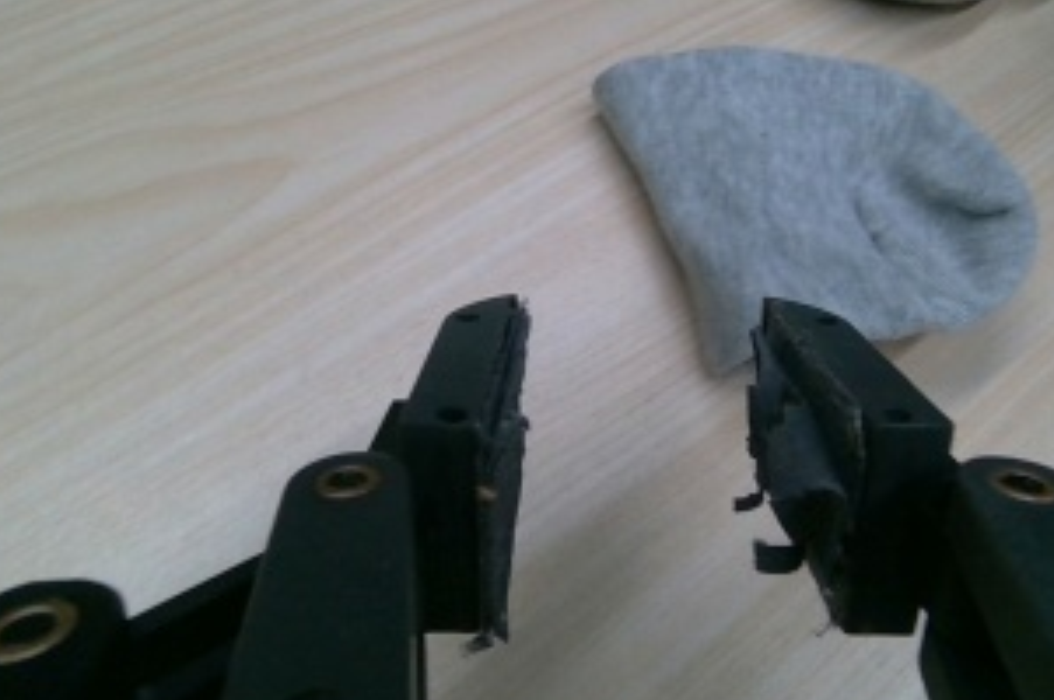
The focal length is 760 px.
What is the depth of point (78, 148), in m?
0.165
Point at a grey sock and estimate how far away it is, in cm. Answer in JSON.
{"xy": [842, 204], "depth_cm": 15.6}
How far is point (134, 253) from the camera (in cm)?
15.2
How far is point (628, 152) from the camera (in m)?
0.172
